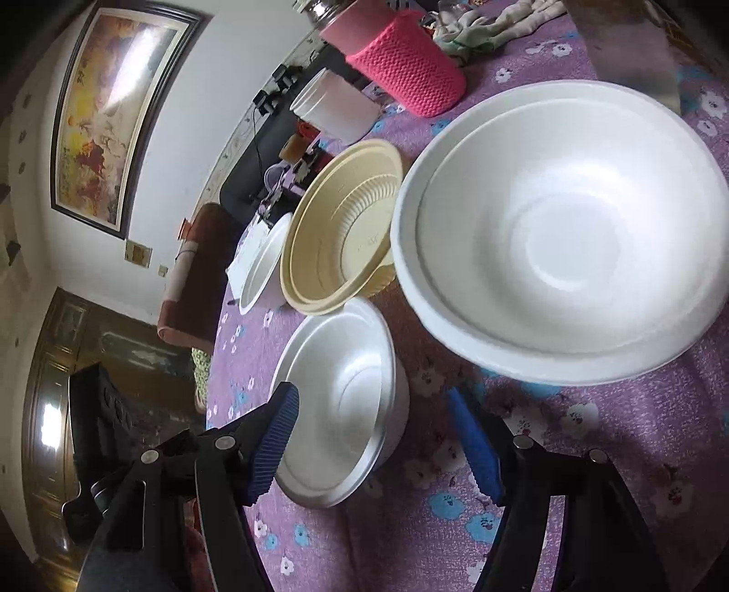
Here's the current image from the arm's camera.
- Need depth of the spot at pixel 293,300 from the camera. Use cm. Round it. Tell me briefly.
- 22 cm from the camera.
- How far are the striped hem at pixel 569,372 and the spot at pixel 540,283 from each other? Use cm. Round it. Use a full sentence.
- I don't see the striped hem anywhere in the frame.
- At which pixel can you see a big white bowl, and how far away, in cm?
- 560,237, 12 cm
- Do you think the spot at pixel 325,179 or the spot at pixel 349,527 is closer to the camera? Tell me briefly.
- That's the spot at pixel 349,527.
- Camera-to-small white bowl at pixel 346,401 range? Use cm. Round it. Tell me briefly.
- 20 cm from the camera.
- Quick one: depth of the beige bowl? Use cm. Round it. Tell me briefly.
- It's about 26 cm away.
